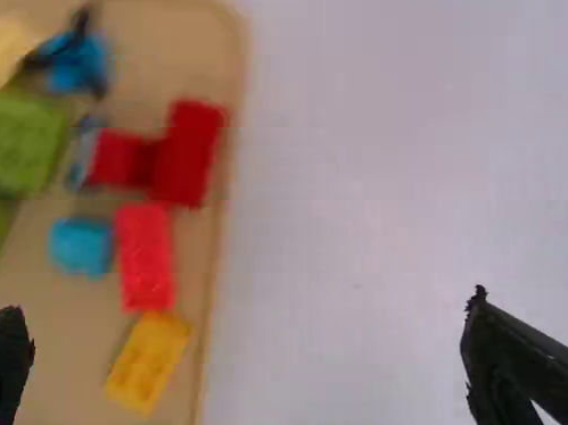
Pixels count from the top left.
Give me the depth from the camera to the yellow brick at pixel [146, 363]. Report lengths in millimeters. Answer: About 262 millimeters.
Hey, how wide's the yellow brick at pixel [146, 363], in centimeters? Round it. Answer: It measures about 3 centimeters.
